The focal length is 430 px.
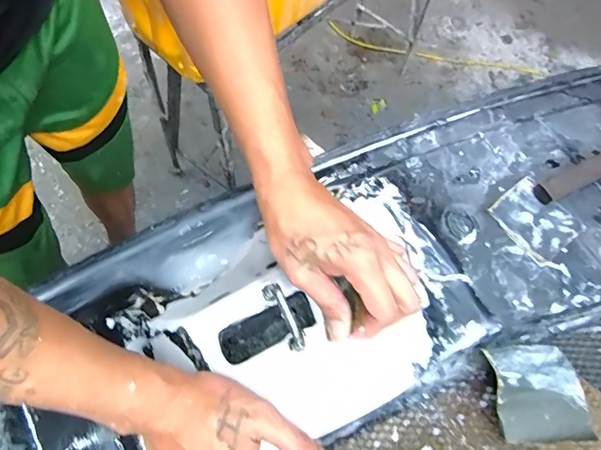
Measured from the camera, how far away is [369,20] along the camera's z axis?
1456 millimetres

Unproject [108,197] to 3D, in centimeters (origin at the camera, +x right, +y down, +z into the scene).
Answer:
(-40.0, -5.8, 84.5)

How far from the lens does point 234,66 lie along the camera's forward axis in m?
0.30

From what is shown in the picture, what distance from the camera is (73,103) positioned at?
0.53m

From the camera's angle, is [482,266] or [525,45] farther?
[525,45]

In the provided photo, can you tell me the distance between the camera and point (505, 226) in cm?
45.3

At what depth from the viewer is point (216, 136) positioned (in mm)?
1404

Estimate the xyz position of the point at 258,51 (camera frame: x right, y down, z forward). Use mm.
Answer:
(-31, -127, 301)

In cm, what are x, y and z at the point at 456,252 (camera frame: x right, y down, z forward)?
(15.0, 2.5, 44.1)

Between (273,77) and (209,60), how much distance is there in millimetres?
50

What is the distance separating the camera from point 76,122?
1.954ft

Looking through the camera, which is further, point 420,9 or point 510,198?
point 420,9

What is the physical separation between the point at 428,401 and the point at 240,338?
7.08 inches

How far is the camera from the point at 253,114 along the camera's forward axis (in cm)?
30.5

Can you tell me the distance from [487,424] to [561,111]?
0.34m

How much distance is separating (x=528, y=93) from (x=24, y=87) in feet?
1.88

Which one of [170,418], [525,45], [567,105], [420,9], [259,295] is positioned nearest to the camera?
[170,418]

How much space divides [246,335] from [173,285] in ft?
0.29

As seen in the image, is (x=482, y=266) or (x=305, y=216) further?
(x=482, y=266)

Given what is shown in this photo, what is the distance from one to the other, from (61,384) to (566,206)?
1.536 feet

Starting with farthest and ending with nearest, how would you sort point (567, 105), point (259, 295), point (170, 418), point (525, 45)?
1. point (525, 45)
2. point (567, 105)
3. point (259, 295)
4. point (170, 418)

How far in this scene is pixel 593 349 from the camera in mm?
459

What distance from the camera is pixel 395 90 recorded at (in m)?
1.55
